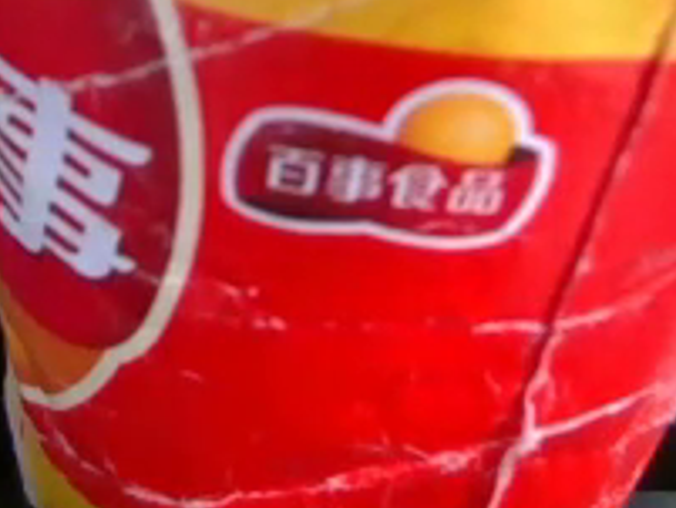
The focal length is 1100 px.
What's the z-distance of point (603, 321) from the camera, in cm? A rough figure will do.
approximately 6 cm

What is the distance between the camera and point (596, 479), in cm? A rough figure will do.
approximately 7 cm

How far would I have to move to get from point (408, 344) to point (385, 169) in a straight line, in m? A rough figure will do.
approximately 0.01 m

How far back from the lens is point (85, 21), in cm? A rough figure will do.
approximately 5 cm

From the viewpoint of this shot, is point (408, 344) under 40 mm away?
no

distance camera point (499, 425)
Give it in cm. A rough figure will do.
approximately 6 cm

